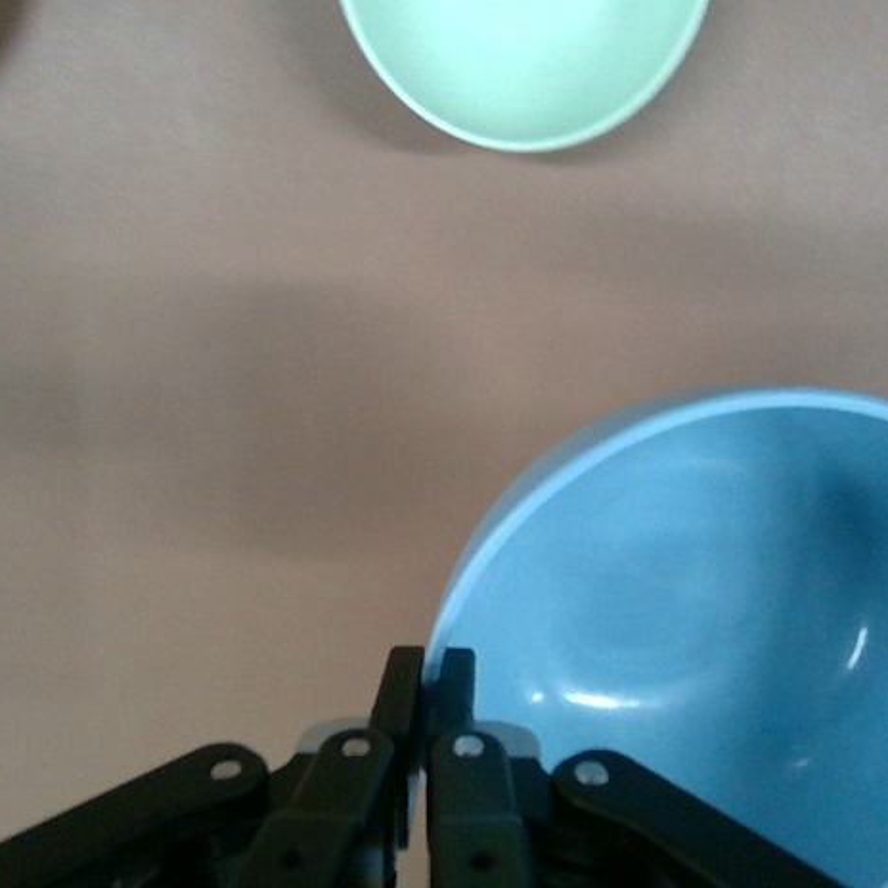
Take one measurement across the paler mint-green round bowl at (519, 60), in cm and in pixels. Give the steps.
Actual size ≈ 11.4 cm
Opposite edges: (368, 60), (680, 60)
Apparent size = 680 − 368 = 312 px
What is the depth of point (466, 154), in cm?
33.1
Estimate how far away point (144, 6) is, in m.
0.303
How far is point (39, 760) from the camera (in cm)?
43.7
